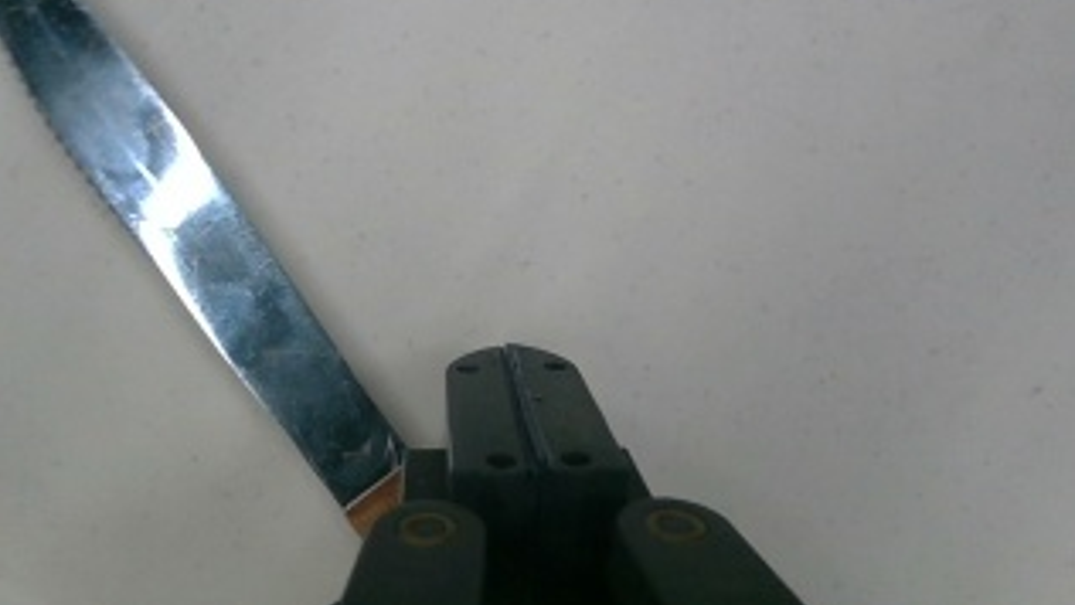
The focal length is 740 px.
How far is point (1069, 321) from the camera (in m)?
0.127
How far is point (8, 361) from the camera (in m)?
0.109
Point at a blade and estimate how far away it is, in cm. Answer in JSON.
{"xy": [124, 134], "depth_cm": 11.1}
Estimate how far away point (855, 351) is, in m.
0.123
